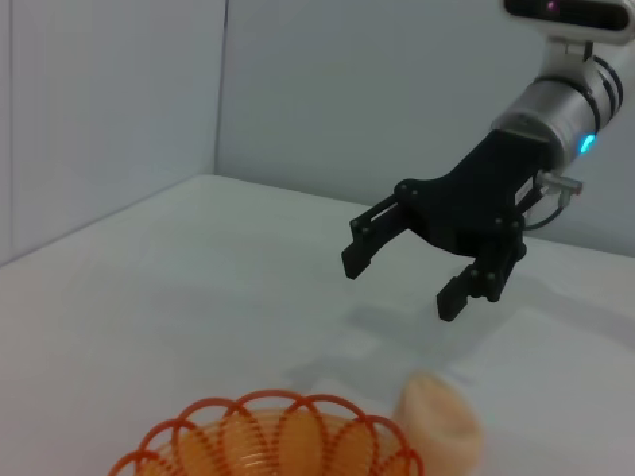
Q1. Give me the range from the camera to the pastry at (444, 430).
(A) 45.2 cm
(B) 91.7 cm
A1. A

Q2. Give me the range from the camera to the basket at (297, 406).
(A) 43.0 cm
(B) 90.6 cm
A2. A

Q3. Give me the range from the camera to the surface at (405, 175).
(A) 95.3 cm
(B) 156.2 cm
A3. A

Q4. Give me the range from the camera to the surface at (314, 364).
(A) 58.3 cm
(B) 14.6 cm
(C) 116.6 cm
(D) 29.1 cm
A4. A

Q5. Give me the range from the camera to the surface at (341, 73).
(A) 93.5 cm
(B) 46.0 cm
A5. A

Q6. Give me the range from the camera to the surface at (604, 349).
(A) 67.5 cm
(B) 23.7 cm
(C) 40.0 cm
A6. A

